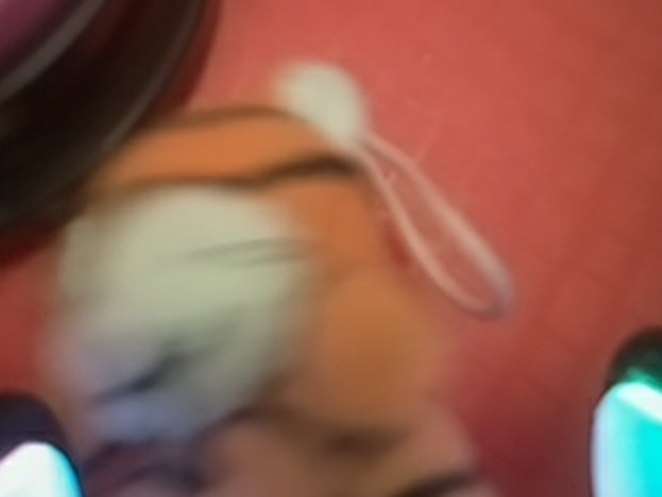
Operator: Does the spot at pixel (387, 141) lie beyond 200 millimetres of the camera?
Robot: No.
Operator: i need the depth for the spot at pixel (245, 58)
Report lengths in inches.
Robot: 3.4 inches.
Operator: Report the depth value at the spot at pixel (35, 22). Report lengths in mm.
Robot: 65 millimetres.
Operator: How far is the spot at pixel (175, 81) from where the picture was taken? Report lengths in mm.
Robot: 82 millimetres.
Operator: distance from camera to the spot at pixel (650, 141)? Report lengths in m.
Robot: 0.092 metres.
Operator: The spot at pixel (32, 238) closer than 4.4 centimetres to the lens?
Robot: No.
